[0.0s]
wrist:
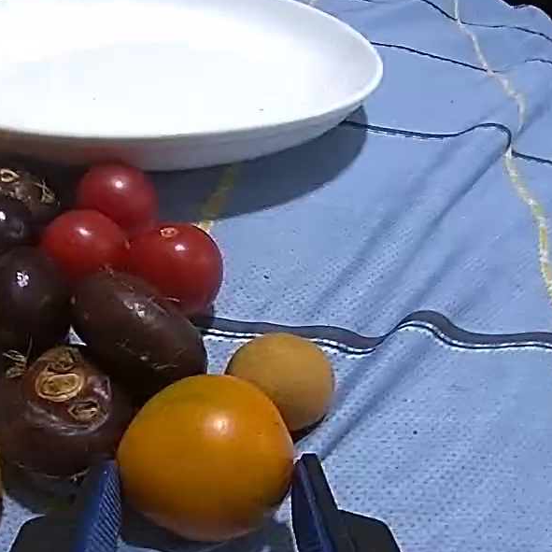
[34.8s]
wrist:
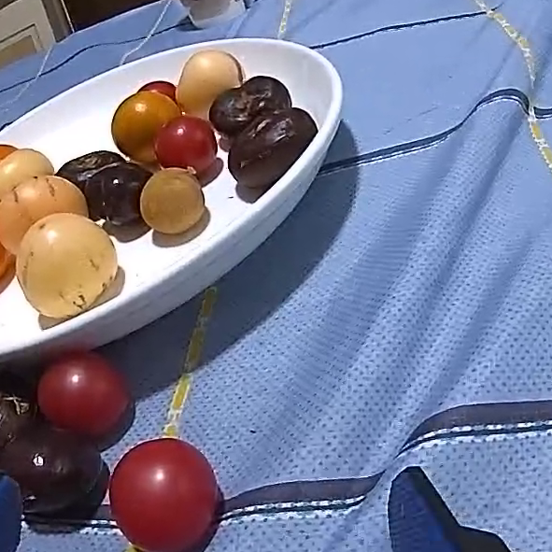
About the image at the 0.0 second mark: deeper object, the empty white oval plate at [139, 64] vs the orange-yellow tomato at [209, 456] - The empty white oval plate.
